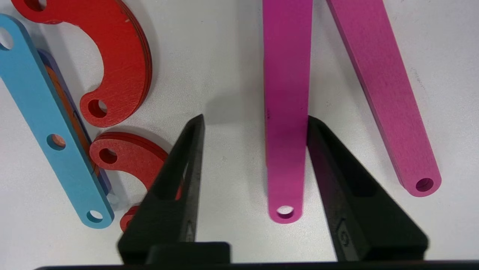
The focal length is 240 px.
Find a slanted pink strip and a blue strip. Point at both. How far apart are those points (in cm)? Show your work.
Slanted pink strip: pixel (286, 112), depth ~ 10.8 cm
Blue strip: pixel (48, 124), depth ~ 12.1 cm
Difference across the image ~ 11.7 cm
Depth difference = 12.1 - 10.8 = 1.3 cm
Total distance = sqrt(difference across the image**2 + depth difference**2) = sqrt(11.7**2 + 1.3**2) = 11.8 cm
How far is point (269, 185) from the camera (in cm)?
12.8
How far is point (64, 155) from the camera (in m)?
0.128
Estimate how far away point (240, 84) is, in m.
0.121
